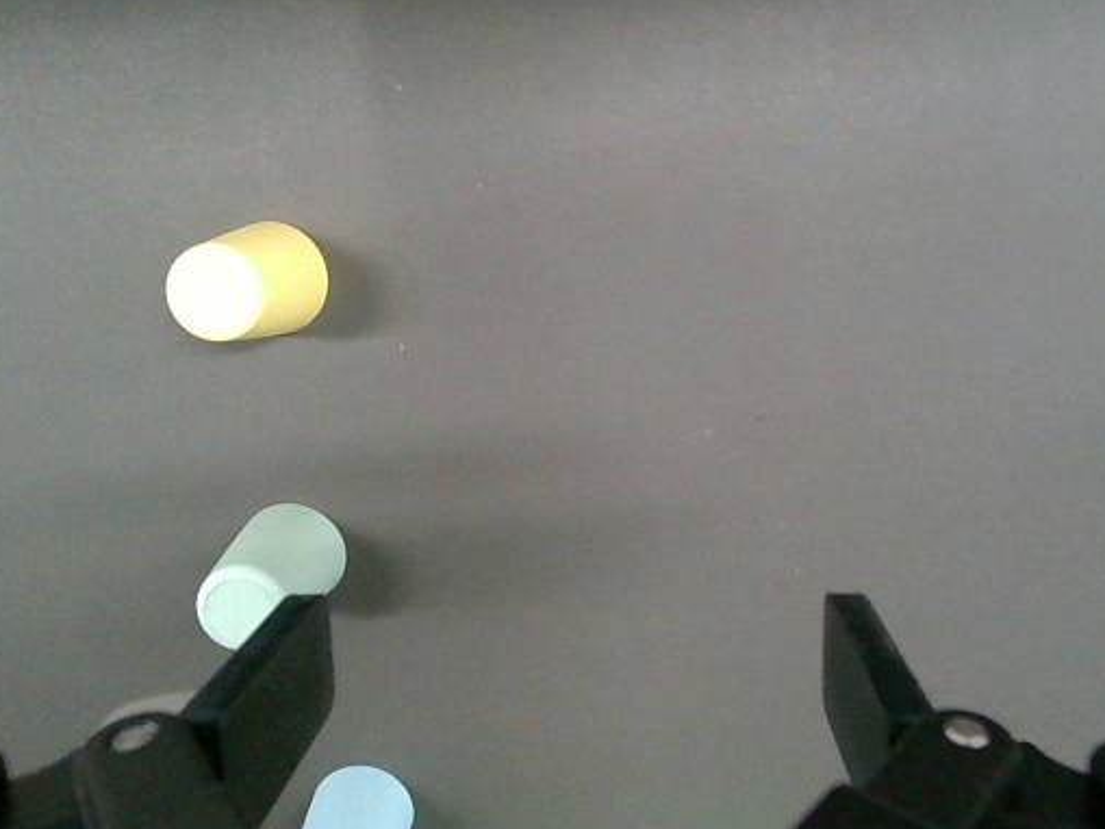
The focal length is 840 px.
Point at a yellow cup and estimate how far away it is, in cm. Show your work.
Location: (255, 283)
Endpoints: (170, 303), (324, 265)
Span in pixels = sqrt((324 - 170)**2 + (303 - 265)**2) = 159 px
Real span ~ 9.8 cm
Depth = focal length * real span / span in pixels = 840 * 9.8 / 159 = 51.8 cm
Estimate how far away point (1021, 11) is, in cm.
54.1
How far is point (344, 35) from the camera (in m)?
0.538
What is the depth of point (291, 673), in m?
0.134
